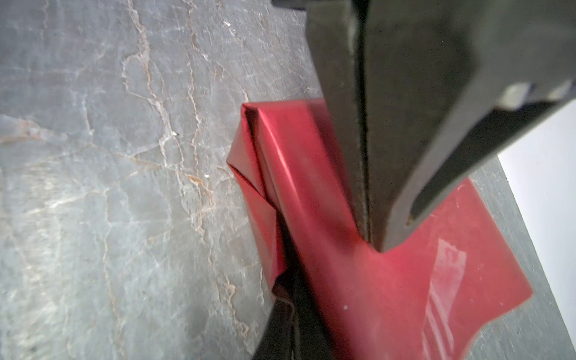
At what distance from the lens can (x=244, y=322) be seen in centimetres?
12.6

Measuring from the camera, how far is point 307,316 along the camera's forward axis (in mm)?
68

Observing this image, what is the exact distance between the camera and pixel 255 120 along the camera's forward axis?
0.290 ft

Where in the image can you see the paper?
[358, 296]

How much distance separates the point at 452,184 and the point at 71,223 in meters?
0.170

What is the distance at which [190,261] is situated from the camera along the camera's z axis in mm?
122

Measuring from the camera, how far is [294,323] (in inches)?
2.55

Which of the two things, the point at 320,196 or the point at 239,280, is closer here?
the point at 320,196

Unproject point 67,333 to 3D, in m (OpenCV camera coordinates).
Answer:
(-0.103, 0.069, 0.093)

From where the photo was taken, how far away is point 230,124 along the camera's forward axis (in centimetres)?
15.7

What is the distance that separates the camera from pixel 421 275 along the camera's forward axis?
0.100 metres

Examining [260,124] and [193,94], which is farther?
[193,94]

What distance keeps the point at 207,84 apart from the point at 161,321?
0.148 meters

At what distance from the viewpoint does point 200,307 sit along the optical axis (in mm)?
118

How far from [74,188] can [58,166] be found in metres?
0.013

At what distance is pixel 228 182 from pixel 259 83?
0.091 meters

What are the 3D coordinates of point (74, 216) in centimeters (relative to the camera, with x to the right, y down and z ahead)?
(-11.2, 2.1, 10.4)

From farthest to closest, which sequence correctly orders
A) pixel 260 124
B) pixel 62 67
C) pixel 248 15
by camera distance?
pixel 248 15 > pixel 62 67 > pixel 260 124
